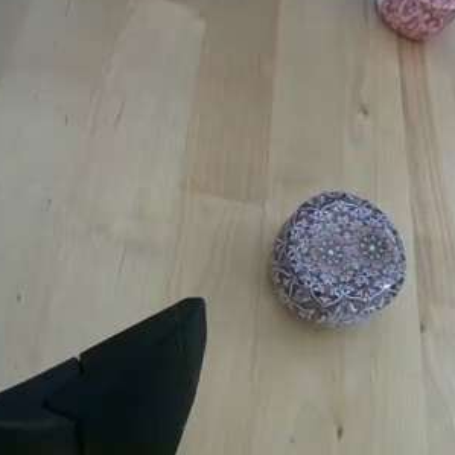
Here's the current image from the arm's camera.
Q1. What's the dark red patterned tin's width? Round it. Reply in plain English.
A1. To fit around the dark red patterned tin, the fingers should spread 7cm.

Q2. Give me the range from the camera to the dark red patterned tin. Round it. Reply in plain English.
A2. The dark red patterned tin has a depth from the camera of 23cm.

